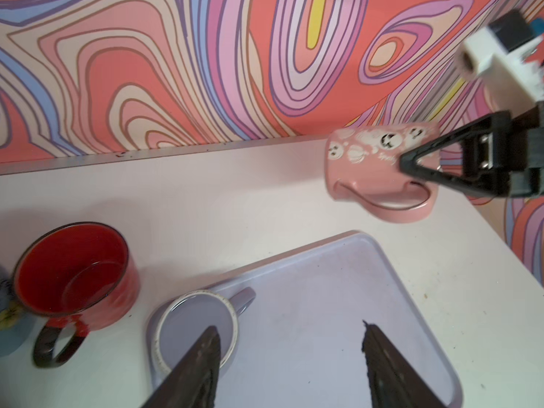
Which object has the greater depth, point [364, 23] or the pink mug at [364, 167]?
point [364, 23]
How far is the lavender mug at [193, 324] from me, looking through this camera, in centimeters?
24.5 centimeters
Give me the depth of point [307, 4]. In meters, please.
0.390 meters
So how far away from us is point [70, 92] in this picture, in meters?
0.369 meters
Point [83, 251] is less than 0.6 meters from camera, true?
yes
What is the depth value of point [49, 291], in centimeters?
28.0 centimeters
